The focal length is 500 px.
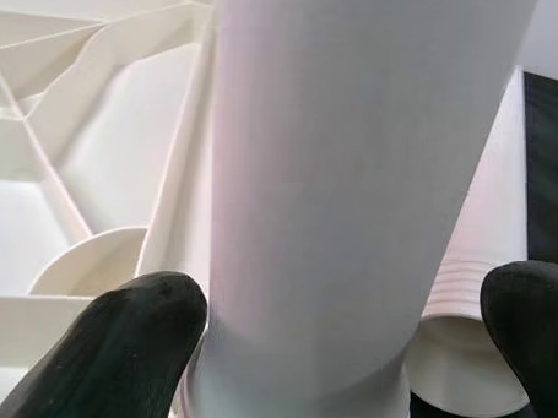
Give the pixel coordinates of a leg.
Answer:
[340,193]

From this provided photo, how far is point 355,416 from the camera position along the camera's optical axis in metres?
0.074

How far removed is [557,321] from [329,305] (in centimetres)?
3.7

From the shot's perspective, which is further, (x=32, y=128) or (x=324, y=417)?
(x=32, y=128)

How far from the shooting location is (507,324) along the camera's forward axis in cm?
8.7

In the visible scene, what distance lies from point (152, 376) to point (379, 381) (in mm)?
34

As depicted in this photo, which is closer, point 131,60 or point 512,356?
point 512,356

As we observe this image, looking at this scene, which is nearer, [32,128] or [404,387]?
[404,387]

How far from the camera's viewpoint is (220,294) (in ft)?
0.231

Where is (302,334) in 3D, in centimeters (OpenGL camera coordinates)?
(0.3, -1.7, -6.6)

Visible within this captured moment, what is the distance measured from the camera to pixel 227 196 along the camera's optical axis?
6.6cm

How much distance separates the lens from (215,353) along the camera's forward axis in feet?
0.241

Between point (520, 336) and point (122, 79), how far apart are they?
274mm

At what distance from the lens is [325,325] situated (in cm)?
6.4

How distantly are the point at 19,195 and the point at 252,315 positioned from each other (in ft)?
0.567

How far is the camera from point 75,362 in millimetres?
64

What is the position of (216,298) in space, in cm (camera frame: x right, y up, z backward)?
(-0.9, -1.3, -7.2)

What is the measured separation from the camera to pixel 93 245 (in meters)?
0.147
